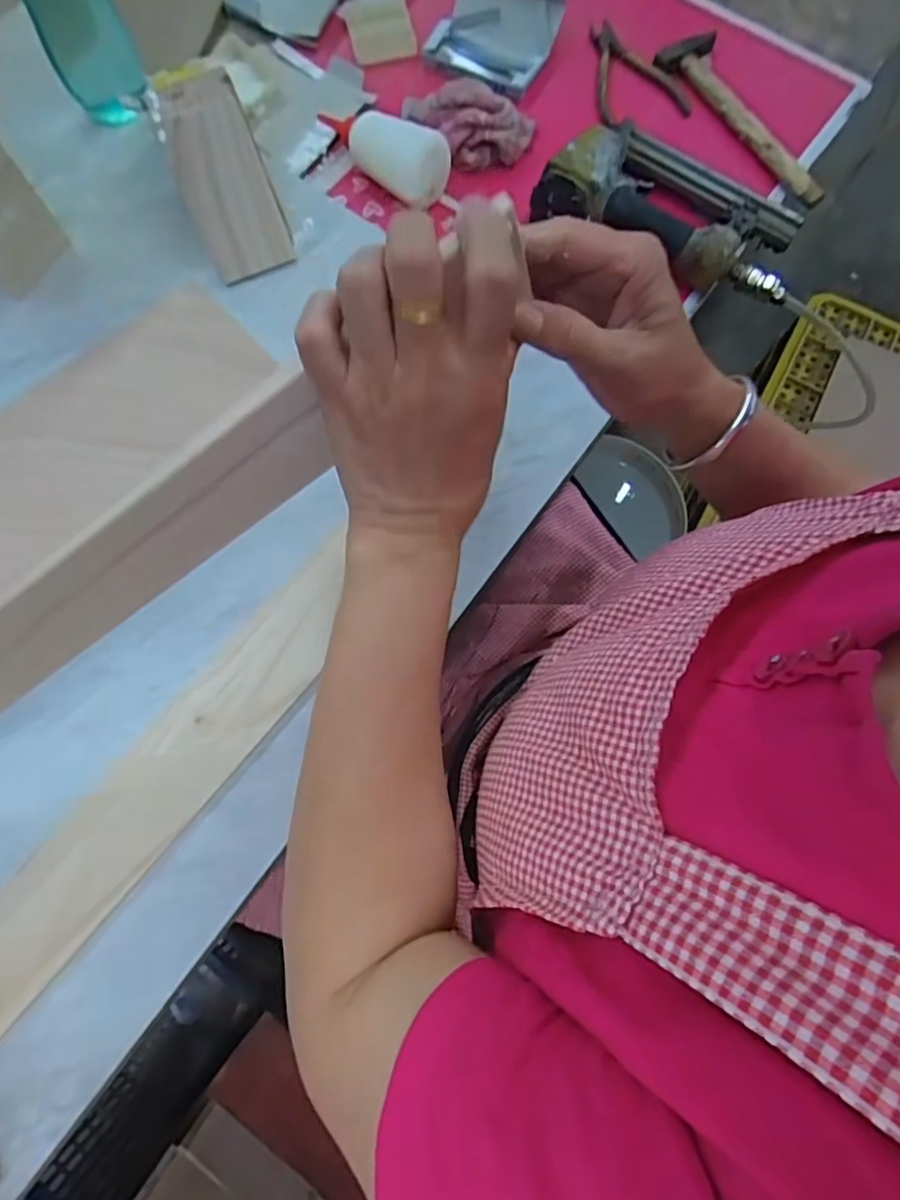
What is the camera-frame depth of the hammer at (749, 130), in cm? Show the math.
Edge pixels: (665, 46), (823, 196)
True span across the view ≈ 23.2 cm
Span in the image = √((823 − 665)² + (196 − 46)²) = 218 px
Focal length ≈ 590 px
Distance from the camera = focal length × true span ÷ span in the image = 590 × 23.2 ÷ 218 = 62.8 cm
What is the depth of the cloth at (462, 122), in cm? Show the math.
Edge pixels: (435, 90), (513, 165)
True span across the view ≈ 11.4 cm
Span in the image = √((513 − 435)² + (165 − 90)²) = 108 px
Distance from the camera = focal length × true span ÷ span in the image = 590 × 11.4 ÷ 108 = 62.3 cm
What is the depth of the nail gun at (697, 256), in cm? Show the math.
Edge pixels: (532, 190), (787, 299)
True span across the view ≈ 27.0 cm
Span in the image = √((787 − 532)² + (299 − 190)²) = 277 px
Distance from the camera = focal length × true span ÷ span in the image = 590 × 27.0 ÷ 277 = 57.5 cm
